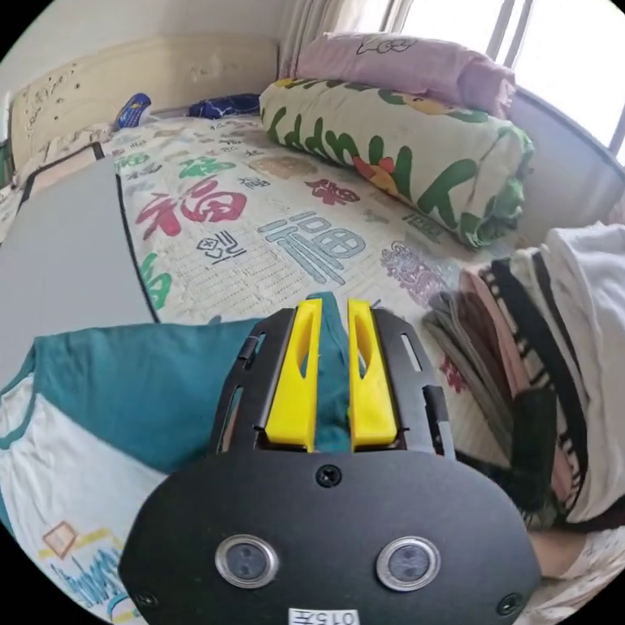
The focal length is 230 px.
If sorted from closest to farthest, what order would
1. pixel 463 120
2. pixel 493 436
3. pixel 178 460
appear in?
pixel 178 460
pixel 493 436
pixel 463 120

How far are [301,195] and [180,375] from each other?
1.785 feet

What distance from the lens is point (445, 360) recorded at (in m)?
0.34

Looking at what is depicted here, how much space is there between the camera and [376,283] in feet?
1.40

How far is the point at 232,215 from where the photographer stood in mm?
482

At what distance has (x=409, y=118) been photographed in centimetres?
48.0

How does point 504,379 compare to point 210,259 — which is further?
point 210,259

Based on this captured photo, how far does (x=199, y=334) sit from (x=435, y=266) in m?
0.52

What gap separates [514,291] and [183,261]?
558 millimetres

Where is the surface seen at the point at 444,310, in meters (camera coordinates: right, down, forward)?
(0.229, -0.002, 0.354)

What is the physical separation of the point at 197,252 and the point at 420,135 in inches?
25.48

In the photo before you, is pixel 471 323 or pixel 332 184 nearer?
pixel 471 323

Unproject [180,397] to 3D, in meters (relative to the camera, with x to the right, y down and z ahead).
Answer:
(-0.158, 0.102, 0.239)

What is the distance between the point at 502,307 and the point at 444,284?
0.638ft

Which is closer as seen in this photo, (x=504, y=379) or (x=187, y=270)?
(x=504, y=379)

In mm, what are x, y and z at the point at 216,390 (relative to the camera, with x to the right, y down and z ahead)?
(-116, 94, 256)

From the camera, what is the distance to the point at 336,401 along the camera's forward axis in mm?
274

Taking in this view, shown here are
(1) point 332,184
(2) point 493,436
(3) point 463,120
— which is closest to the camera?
(2) point 493,436

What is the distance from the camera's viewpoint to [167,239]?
1.322 feet

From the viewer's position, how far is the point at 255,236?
45.2cm

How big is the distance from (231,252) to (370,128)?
59.2 centimetres

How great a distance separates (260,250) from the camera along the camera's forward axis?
0.43 metres

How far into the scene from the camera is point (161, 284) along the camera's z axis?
1.116 feet
